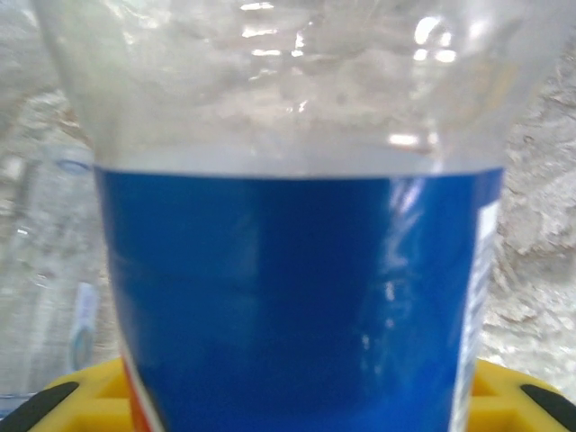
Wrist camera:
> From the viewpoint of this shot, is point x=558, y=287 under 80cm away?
yes
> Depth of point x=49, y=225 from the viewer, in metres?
roughly 0.263m
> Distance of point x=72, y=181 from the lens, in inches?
roughly 11.0in
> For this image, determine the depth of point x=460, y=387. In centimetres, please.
roughly 7.0cm
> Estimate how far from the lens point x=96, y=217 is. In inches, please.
roughly 10.8in
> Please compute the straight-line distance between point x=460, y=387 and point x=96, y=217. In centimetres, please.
roughly 27.8cm
